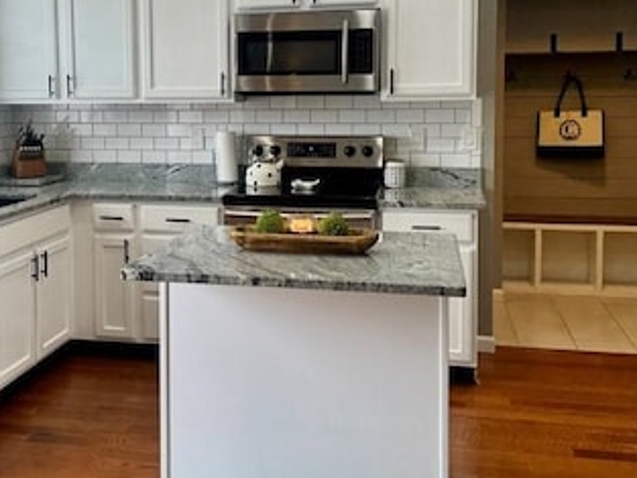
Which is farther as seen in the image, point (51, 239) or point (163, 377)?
point (51, 239)

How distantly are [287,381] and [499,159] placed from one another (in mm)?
3011

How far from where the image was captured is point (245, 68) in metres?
4.42

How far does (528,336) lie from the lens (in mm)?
5199

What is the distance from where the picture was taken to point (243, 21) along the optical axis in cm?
437

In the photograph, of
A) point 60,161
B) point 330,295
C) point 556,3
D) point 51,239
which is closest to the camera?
point 330,295

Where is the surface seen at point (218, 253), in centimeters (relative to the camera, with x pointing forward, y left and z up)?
(270, 31, -4)

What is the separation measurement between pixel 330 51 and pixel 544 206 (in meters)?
2.74

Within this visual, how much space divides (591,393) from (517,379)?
337mm

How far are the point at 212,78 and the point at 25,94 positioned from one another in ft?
3.49

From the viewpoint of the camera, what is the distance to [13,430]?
3598mm

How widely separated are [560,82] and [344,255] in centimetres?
417

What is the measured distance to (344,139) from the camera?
473cm

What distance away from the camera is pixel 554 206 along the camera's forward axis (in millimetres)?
6498

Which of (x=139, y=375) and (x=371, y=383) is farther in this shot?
(x=139, y=375)

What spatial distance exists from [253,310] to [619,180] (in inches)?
174

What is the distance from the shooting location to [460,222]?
419 cm

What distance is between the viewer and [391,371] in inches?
107

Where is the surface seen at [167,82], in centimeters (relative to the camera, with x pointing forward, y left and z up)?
(450, 79, 83)

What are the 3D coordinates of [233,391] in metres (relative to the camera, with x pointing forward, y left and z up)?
(2.78, 0.27, -0.48)

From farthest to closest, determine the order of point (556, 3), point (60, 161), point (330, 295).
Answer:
point (556, 3), point (60, 161), point (330, 295)

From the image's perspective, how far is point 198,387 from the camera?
279 cm
